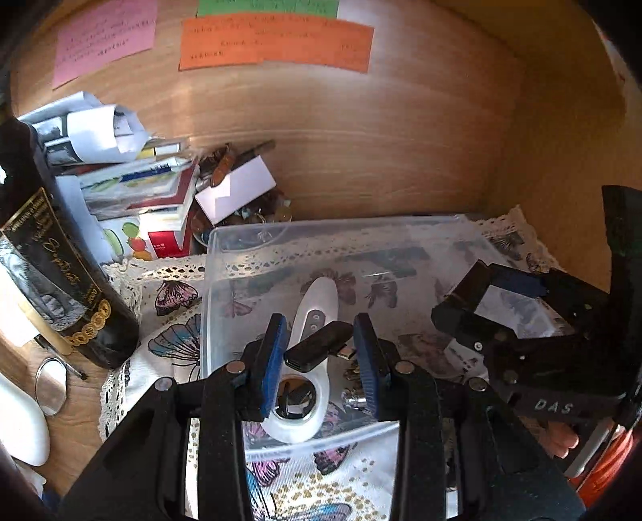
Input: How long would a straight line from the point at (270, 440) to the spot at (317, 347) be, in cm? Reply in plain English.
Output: Around 8.9 centimeters.
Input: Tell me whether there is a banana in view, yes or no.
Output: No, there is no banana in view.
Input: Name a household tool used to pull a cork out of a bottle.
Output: A corkscrew
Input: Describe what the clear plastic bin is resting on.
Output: The clear plastic bin is on a lace-edged cloth with a butterfly pattern.
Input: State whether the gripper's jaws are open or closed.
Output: The jaws are partly open, with a small black object between them.
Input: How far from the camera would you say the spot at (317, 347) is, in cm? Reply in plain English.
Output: Looks like 11.5 centimeters.
